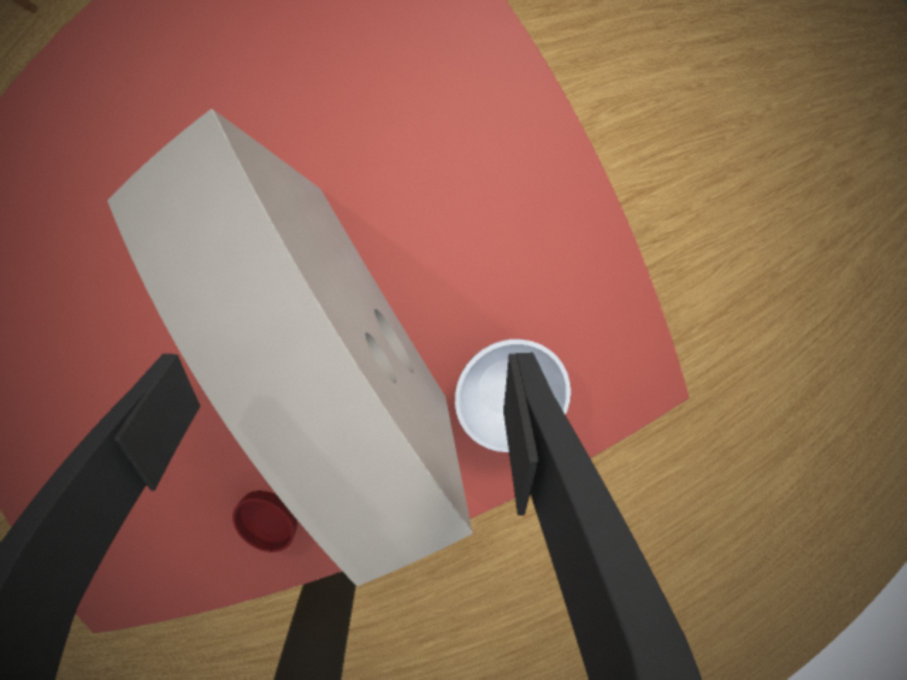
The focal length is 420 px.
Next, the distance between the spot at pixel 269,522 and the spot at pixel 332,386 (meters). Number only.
0.270
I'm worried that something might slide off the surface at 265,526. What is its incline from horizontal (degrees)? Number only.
0
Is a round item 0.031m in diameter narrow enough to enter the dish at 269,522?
yep
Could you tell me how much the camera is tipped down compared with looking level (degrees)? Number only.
79
